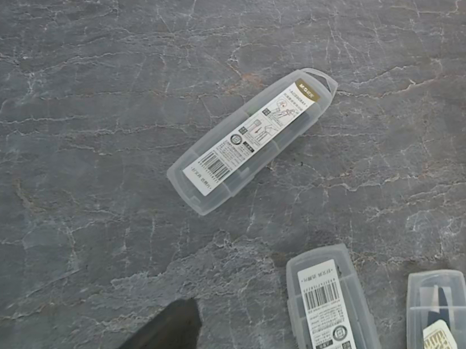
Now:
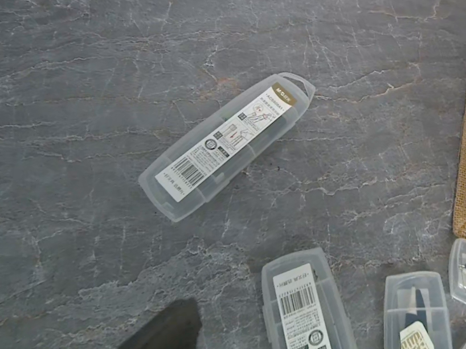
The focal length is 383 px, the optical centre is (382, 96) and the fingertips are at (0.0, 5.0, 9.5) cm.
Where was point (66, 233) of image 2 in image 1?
[98, 224]
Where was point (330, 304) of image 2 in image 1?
[353, 300]
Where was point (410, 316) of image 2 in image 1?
[433, 314]
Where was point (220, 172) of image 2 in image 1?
[245, 166]
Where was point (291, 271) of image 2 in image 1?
[315, 267]
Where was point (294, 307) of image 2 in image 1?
[318, 302]
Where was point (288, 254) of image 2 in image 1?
[312, 249]
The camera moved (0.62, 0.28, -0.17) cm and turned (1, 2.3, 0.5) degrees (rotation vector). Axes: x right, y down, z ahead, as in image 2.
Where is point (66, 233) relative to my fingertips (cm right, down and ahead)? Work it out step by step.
In image 1: (98, 224)
Lens distortion: small
Corrected for the turn = (98, 224) rotated by (-1, -2.3, -0.5) degrees = (73, 238)
Parallax in x = 73 − 66 = 7 px, too small to triangulate
Depth by eye ≈ 24.3 cm
Right of the camera ≈ -20.1 cm
Down from the camera ≈ 8.2 cm
From the fingertips = (right, down, depth) − fingertips = (-20.1, 8.2, 24.3) − (0.0, 5.0, 9.5) = (-20.1, 3.2, 14.8) cm
Between the fingers? no
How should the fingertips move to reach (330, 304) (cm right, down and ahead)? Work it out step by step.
In image 1: (353, 300)
Lens distortion: small
Corrected for the turn = (353, 300) rotated by (-1, -2.3, -0.5) degrees = (339, 310)
Parallax in x = 339 − 330 = 9 px, too small to triangulate
Depth by eye ≈ 24.1 cm
Right of the camera ≈ -3.3 cm
Down from the camera ≈ 12.3 cm
From the fingertips = (right, down, depth) − fingertips = (-3.3, 12.3, 24.1) − (0.0, 5.0, 9.5) = (-3.3, 7.3, 14.6) cm
Between the fingers? no
